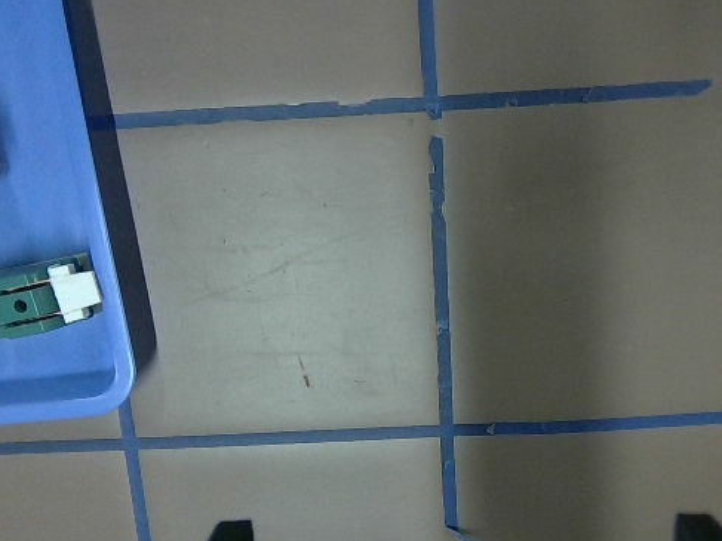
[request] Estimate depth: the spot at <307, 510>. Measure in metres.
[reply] approx. 0.532 metres
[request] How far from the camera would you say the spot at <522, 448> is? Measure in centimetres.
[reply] approx. 50.8 centimetres
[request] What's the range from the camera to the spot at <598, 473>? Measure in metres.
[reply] approx. 0.508 metres
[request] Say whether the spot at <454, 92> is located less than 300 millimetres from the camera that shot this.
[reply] no
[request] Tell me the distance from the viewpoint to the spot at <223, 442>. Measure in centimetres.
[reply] approx. 52.5 centimetres
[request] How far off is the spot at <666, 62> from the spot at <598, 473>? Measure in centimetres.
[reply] approx. 29.8 centimetres
